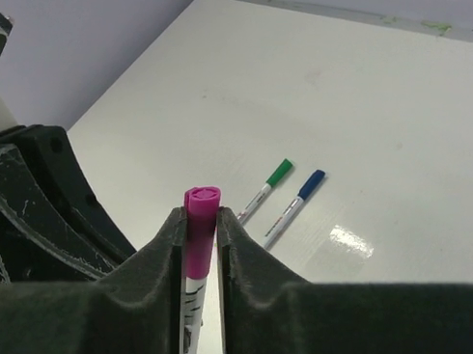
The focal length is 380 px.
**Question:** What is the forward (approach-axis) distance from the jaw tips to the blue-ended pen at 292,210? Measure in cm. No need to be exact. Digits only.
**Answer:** 16

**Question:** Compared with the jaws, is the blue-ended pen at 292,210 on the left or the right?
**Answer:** right

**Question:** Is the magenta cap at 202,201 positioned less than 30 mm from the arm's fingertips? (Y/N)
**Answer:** Y

